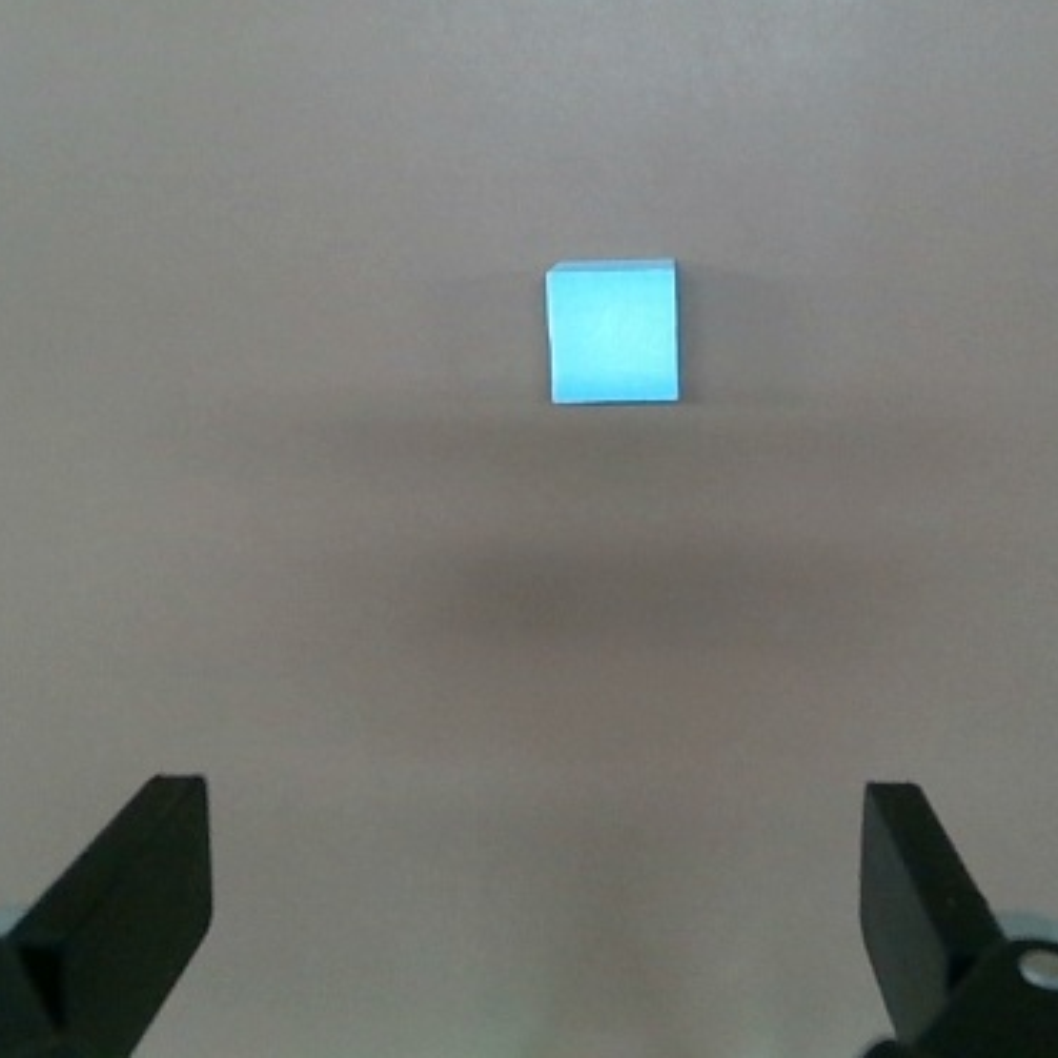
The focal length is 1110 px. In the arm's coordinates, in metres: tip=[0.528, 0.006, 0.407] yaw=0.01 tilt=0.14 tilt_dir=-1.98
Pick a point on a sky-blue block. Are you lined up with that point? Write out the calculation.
Sky-blue block: at (610, 307)
Where the gripper would land: (634, 336)
Offset right in the image ≈ -0.012 m
Offset up in the image ≈ 0.014 m
Image right, in the arm's axes = (cos(yaw), sin(yaw)) = (cos(0.01), sin(0.01)) = (1.000, 0.010)
Image up, in the arm's axes = (-sin(yaw), cos(yaw)) = (-0.010, 1.000)
Move = offset right × image right + offset up × image up = -0.012 × (1.000, 0.010) + 0.014 × (-0.010, 1.000) = (-0.012, 0.014) m
New position = tip + move = (0.528, 0.006) + (-0.012, 0.014) = (0.516, 0.020) m
Length of the move = √((-0.012)² + 0.014²) = 0.018 m
Lined up (within 0.02 m)? 0.018 < 0.02, so yes
